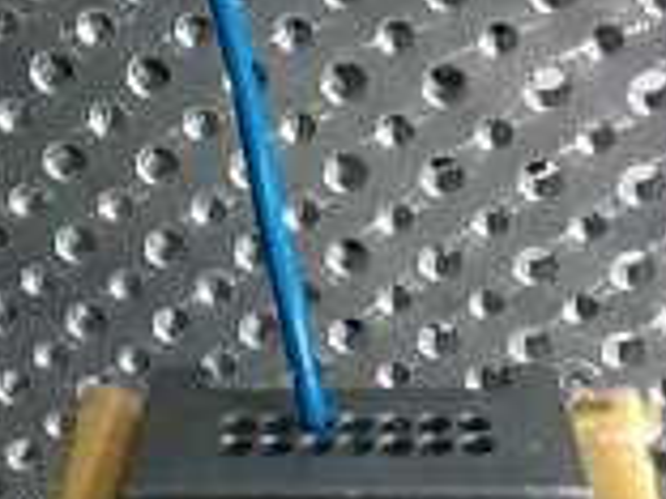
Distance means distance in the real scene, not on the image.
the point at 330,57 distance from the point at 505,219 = 51 millimetres
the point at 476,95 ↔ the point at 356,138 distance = 26 millimetres
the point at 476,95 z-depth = 254 millimetres
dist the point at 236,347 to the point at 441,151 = 68 millimetres
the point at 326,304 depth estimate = 282 millimetres
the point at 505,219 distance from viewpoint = 269 millimetres
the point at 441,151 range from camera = 261 millimetres
